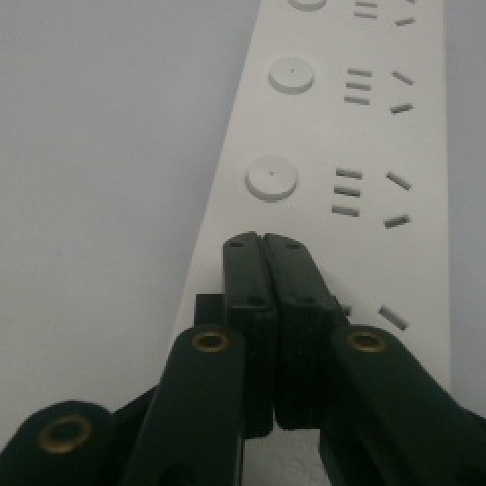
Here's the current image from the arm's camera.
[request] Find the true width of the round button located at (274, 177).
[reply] about 0.014 meters
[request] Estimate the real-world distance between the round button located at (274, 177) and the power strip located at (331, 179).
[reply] about 0.018 meters
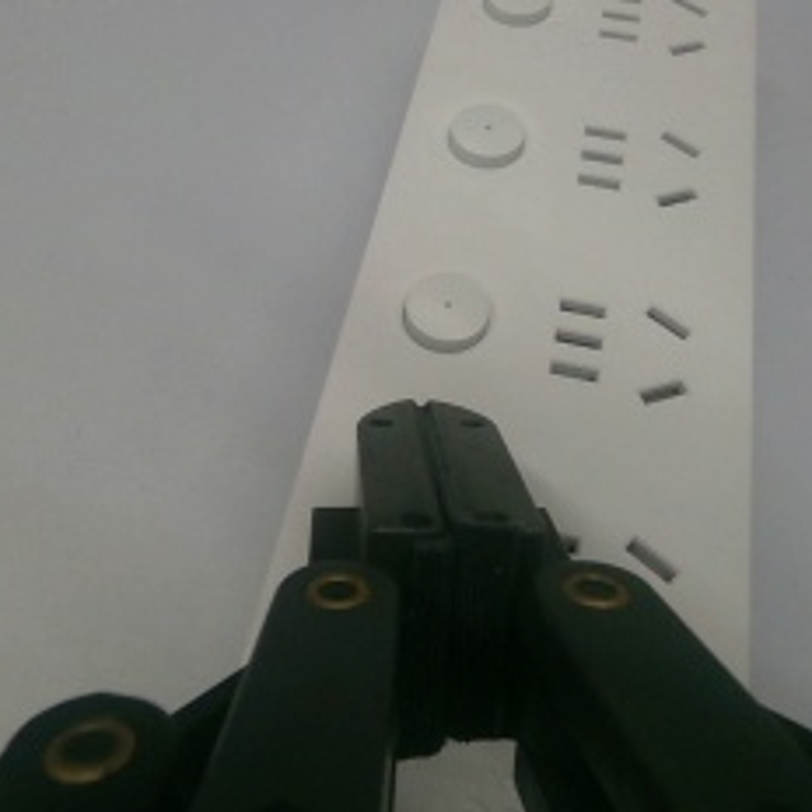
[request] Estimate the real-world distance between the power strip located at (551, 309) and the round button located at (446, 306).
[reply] about 0.019 meters
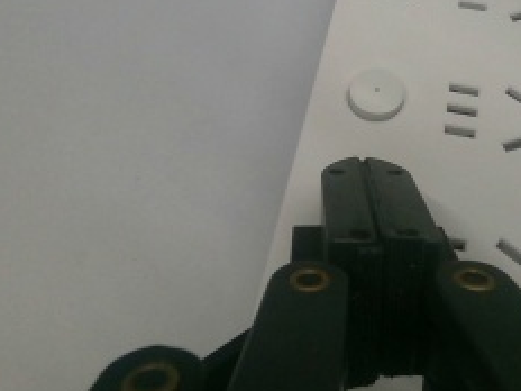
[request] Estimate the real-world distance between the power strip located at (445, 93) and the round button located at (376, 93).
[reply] about 0.019 meters
